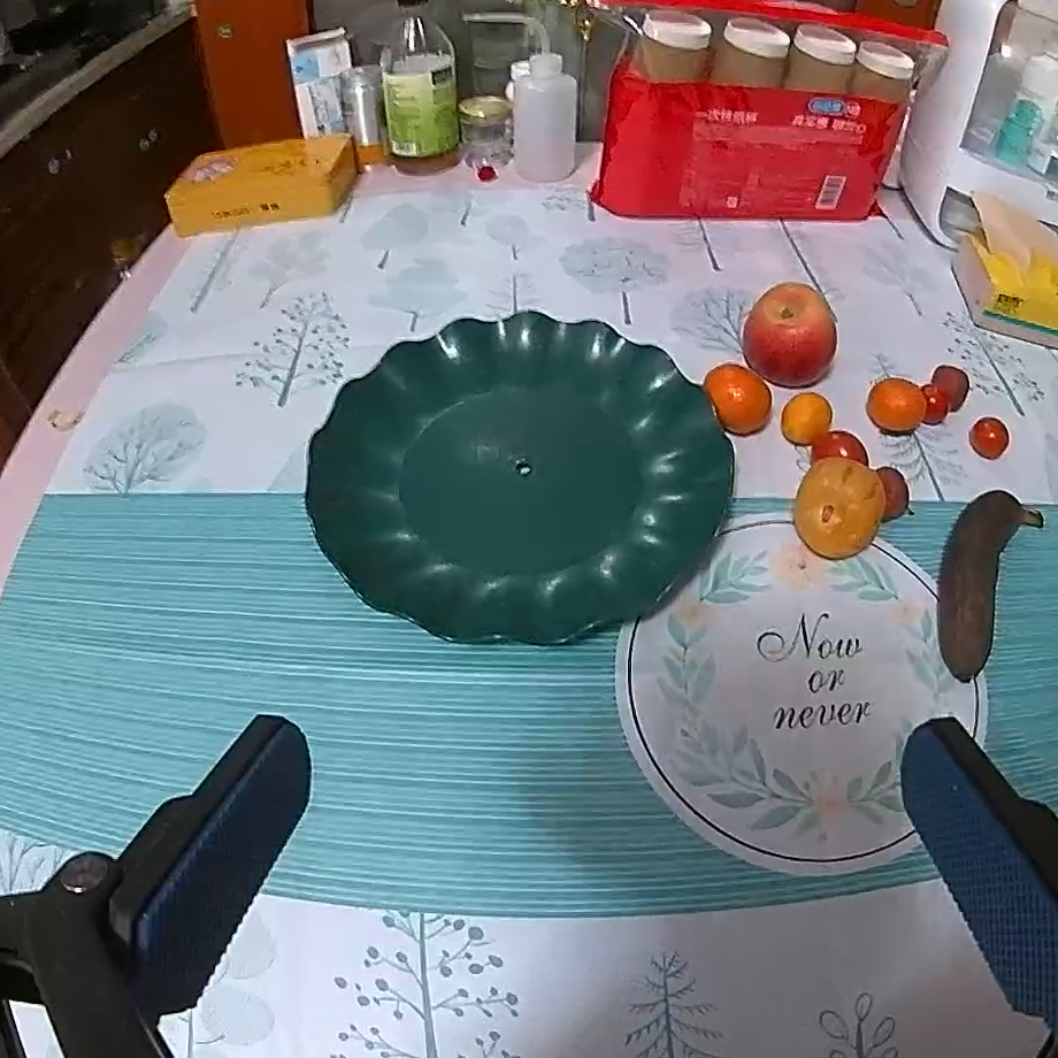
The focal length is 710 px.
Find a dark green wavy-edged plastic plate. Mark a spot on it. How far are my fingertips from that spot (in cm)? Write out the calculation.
Where the fingertips would meet: at (596, 708), depth ~ 13.1 cm
Dark green wavy-edged plastic plate: at (528, 477), depth ~ 40.6 cm
Forward = object depth - fingertip depth = 40.6 - 13.1 = 27.5 cm
Right of the fingertips ~ -4.0 cm
Down from the fingertips ~ -6.2 cm
Distance = sqrt(forward**2 + right**2 + down**2) = sqrt(27.5**2 + (-4.0)**2 + (-6.2)**2) = 28.5 cm
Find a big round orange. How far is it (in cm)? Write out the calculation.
Pixel: (738, 395)
Opposite edges: (725, 363), (755, 430)
Apparent span = sqrt((755 - 725)**2 + (430 - 363)**2) = 73 px
True span ~ 4.5 cm
Depth = focal length * true span / apparent span = 710 * 4.5 / 73 = 43.8 cm
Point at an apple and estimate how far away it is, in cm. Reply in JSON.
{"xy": [789, 332], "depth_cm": 44.1}
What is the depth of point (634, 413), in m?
0.438
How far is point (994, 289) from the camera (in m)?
0.512
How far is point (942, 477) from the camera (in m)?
0.434
